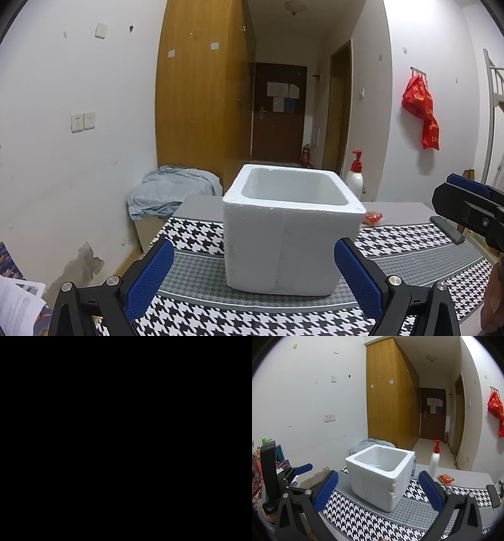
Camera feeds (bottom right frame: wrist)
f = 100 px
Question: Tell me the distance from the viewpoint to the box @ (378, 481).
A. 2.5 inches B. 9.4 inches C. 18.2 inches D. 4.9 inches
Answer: B

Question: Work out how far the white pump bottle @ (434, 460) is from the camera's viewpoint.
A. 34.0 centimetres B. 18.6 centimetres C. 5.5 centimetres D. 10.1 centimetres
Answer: A

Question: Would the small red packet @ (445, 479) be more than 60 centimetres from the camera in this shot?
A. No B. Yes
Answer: A

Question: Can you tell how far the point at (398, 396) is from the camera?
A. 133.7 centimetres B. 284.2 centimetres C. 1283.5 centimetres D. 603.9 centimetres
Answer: A

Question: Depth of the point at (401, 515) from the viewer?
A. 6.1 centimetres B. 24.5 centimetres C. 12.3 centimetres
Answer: B

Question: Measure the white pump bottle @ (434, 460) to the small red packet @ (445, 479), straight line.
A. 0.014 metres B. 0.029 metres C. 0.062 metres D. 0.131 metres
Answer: D

